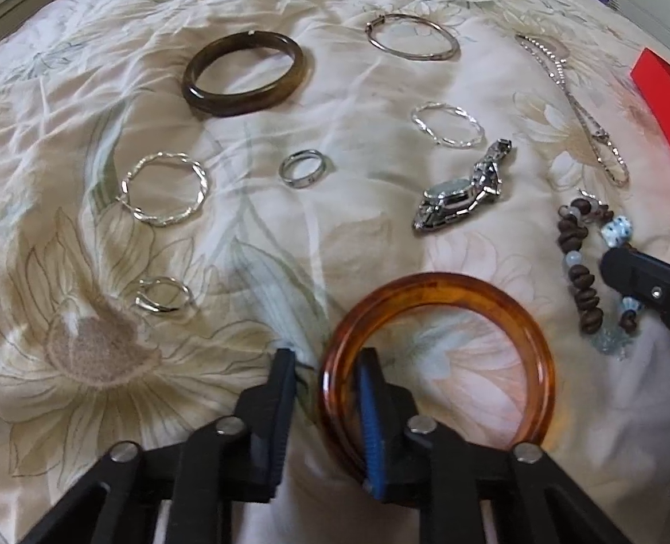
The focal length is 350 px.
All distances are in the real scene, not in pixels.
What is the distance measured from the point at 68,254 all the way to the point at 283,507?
0.124 meters

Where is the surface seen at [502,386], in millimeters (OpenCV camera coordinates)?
(52, 35, 96)

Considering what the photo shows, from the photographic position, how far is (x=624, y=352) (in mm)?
108

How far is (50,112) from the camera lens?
15.5cm

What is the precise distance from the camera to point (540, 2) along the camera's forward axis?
31.2cm

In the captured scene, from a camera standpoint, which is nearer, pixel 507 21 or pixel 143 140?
pixel 143 140

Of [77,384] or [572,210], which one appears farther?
[572,210]

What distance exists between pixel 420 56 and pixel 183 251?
0.199 metres

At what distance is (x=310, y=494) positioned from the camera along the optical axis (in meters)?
0.085

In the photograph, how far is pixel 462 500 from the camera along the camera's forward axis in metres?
0.053

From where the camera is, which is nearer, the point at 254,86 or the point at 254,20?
the point at 254,86

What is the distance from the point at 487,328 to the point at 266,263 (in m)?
0.078

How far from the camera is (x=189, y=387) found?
96 mm

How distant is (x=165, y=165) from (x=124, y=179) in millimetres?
21

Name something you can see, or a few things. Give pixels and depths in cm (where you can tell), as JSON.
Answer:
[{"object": "amber bangle", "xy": [446, 293]}, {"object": "watch", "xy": [466, 190], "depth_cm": 14.2}, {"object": "bed cover", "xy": [16, 282]}, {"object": "flowered bed", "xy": [45, 236], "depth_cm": 11.1}, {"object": "thick bangle", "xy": [437, 368]}]

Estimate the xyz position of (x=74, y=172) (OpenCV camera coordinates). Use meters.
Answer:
(-0.123, -0.047, 0.129)

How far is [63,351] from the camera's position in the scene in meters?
0.096

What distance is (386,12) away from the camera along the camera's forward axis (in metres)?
0.235
